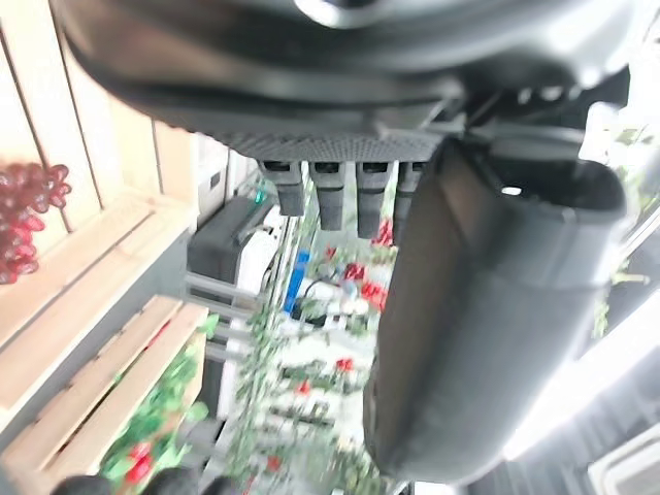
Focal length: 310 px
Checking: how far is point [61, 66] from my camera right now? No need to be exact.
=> 371 millimeters
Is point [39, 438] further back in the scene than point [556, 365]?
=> Yes
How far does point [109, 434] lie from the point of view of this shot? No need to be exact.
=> 575 millimeters
